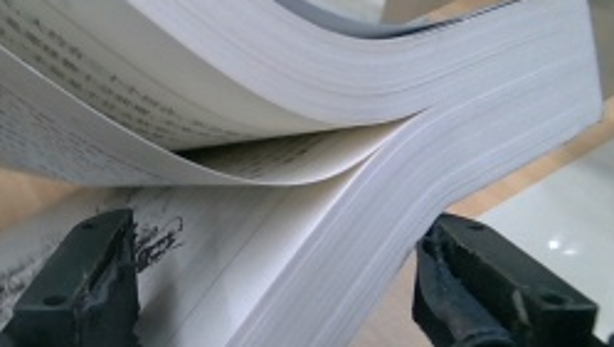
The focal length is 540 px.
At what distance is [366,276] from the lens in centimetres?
9.6

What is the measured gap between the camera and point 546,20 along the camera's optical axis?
15.0 centimetres

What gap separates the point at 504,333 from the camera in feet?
0.259

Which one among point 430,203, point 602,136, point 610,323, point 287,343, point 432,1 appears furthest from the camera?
point 432,1

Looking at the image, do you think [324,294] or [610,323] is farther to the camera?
[610,323]

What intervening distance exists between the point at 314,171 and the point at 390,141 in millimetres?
16

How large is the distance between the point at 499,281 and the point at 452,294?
0.011 meters

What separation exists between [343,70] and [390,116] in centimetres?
1.7

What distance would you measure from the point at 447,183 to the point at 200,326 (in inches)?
2.31

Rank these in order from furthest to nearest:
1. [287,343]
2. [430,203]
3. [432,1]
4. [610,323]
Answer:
[432,1] → [610,323] → [430,203] → [287,343]

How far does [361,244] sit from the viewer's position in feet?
0.316

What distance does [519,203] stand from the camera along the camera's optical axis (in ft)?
1.002

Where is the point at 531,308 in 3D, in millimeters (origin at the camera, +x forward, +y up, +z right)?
(75, -18, 29)

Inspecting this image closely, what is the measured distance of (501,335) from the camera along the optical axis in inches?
3.09

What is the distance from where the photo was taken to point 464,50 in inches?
4.96

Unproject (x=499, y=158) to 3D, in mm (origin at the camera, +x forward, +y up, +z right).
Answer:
(138, 3, 46)

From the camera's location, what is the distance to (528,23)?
14.4 centimetres

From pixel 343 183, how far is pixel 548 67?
75 mm

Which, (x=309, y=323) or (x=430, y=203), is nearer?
(x=309, y=323)

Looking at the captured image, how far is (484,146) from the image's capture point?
0.126 m

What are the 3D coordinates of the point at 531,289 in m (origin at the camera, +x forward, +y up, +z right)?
(0.077, -0.016, 0.030)

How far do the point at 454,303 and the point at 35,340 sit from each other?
64 mm
